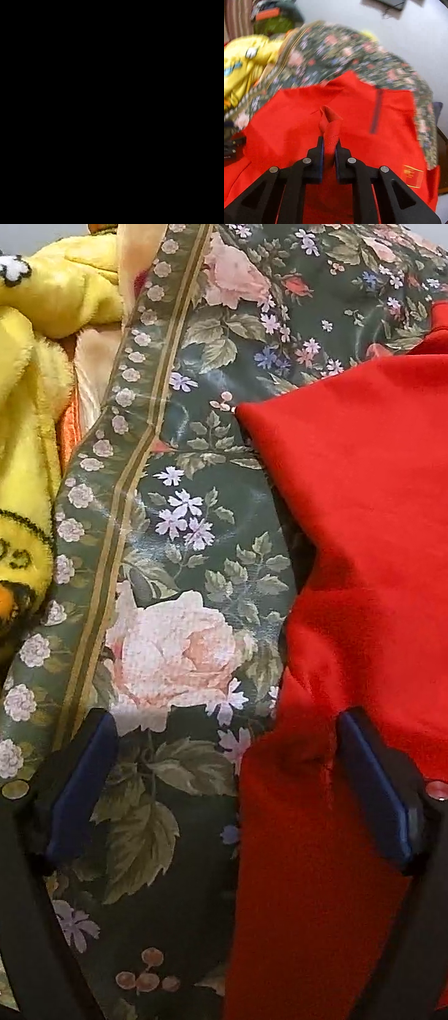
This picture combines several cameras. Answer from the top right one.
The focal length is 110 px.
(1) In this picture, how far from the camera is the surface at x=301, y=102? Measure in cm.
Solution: 27.0 cm
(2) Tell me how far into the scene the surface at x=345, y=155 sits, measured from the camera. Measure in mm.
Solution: 86 mm
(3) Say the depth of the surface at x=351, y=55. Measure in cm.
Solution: 33.6 cm
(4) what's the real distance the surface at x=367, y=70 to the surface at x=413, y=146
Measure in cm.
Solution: 28.5 cm
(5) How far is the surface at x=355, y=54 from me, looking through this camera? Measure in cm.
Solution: 34.3 cm
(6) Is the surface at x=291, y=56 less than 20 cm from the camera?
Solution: no
